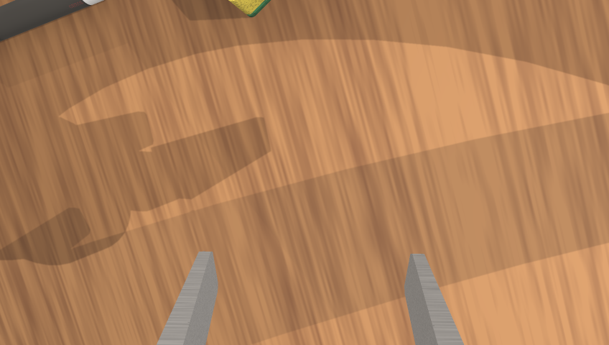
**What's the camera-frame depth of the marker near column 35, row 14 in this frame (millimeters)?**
244 millimeters

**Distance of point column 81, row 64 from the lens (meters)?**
0.260 meters

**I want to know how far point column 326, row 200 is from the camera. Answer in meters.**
0.248 meters

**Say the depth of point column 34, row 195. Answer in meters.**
0.277 meters

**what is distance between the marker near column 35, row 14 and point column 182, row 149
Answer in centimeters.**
11.2 centimeters

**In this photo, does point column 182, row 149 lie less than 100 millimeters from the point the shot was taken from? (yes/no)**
No

